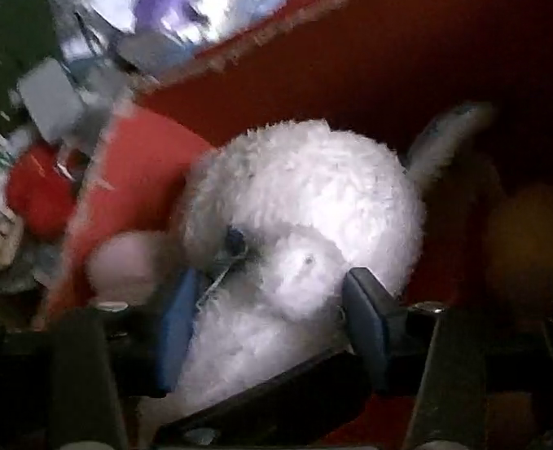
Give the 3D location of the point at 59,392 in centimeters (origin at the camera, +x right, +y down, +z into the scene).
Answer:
(-2.7, 2.2, 7.3)

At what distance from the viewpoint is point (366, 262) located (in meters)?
0.14

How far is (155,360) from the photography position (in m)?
0.10

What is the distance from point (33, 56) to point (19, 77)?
1.88 inches

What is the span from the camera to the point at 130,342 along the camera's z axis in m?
0.10

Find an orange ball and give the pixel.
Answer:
(542, 245)

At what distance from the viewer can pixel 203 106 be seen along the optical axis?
0.933ft

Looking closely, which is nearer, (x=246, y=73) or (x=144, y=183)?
(x=246, y=73)

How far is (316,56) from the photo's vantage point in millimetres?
229

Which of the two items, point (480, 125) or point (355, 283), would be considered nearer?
point (355, 283)

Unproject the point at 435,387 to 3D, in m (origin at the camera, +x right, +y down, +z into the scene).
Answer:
(0.020, 0.021, 0.075)

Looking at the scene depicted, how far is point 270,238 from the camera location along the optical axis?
139 millimetres

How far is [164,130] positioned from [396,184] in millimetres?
173

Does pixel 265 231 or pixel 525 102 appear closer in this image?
pixel 265 231

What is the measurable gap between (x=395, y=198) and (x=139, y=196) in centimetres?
16.6

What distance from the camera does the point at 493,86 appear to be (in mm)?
217

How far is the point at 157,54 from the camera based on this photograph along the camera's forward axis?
626mm
